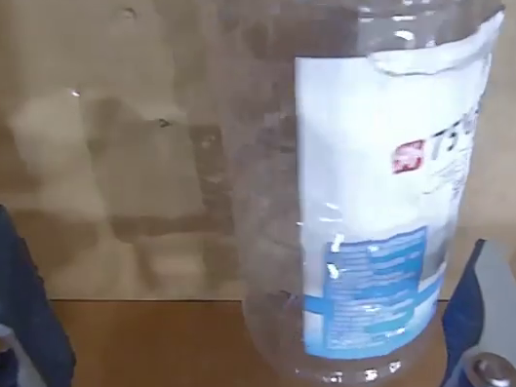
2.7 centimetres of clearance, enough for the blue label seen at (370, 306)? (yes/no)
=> no
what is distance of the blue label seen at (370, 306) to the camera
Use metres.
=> roughly 0.122 metres
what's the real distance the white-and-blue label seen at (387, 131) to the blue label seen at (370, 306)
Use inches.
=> roughly 1.9 inches
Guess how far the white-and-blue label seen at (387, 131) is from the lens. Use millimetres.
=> roughly 93 millimetres
